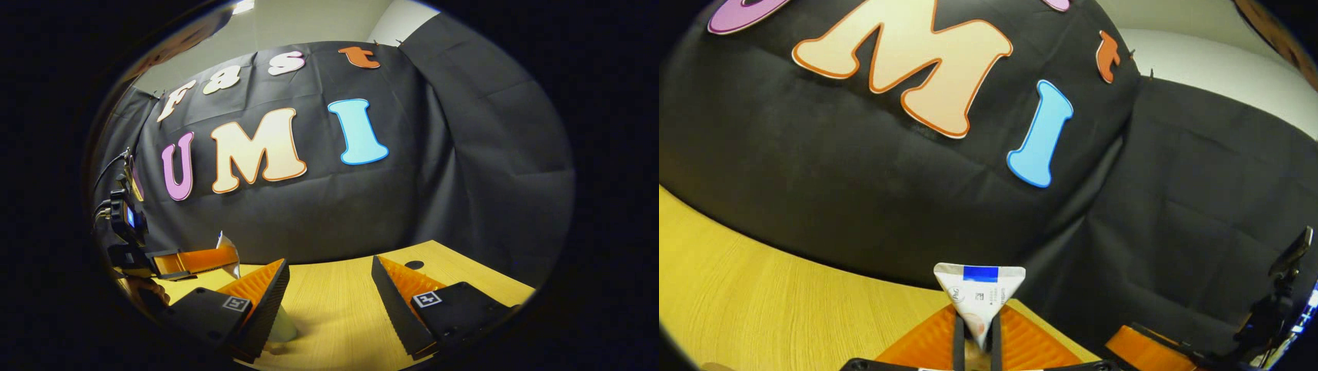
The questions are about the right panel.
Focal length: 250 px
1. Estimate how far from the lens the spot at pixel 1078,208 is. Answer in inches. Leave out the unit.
34.0
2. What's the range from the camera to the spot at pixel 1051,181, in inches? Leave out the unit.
28.0
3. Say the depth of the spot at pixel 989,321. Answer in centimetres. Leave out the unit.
10.5
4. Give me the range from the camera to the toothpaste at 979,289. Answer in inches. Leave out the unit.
4.7
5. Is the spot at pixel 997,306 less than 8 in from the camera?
Yep
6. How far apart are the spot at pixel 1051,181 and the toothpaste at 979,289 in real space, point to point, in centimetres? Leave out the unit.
62.8
